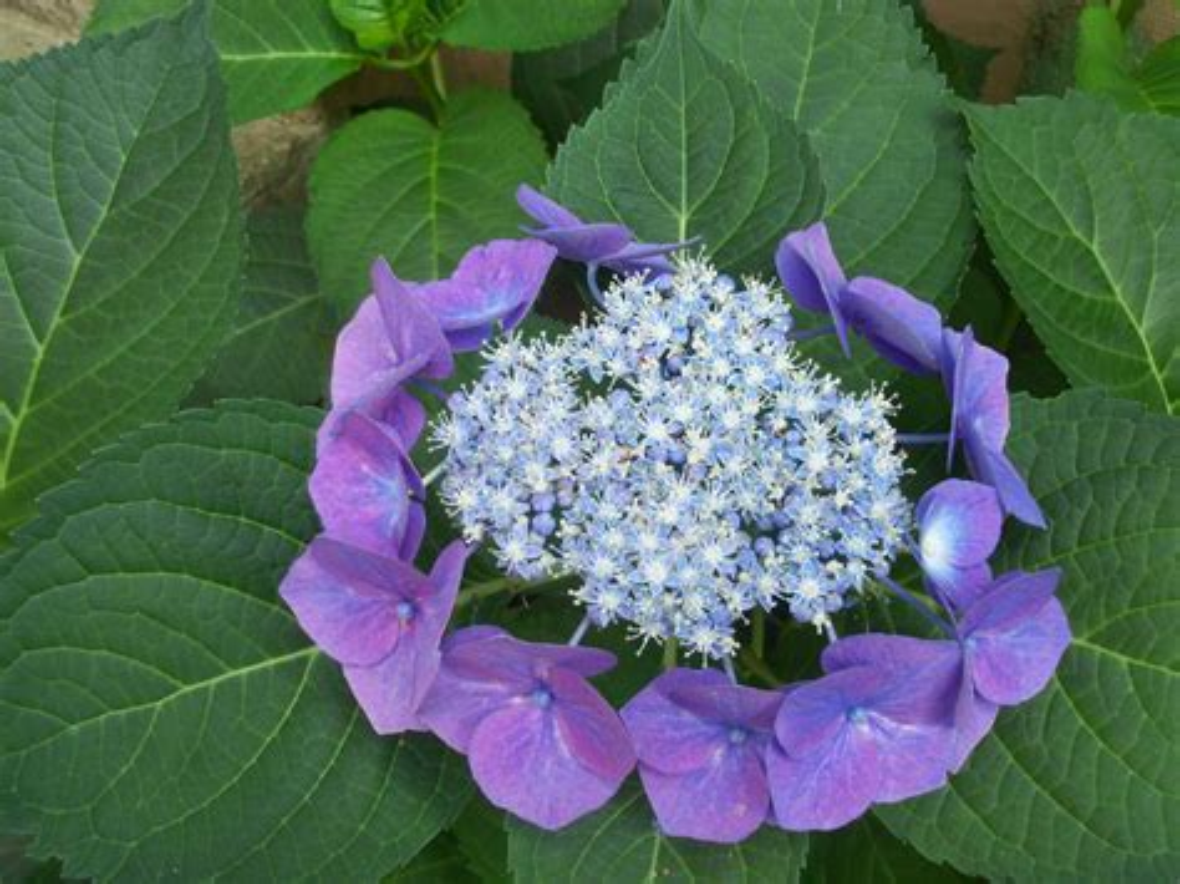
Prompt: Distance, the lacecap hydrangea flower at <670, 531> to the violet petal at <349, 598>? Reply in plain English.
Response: The distance is about 56 millimetres.

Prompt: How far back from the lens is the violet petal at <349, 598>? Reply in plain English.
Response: Looks like 391 millimetres.

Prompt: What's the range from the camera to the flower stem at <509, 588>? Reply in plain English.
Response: 432 millimetres or so.

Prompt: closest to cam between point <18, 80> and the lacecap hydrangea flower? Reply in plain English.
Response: Pretty sure it's the lacecap hydrangea flower.

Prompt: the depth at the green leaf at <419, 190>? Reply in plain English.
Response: Looks like 570 millimetres.

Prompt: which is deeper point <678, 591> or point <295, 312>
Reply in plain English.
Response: That's point <295, 312>.

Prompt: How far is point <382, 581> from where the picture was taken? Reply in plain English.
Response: Depth: 385 millimetres.

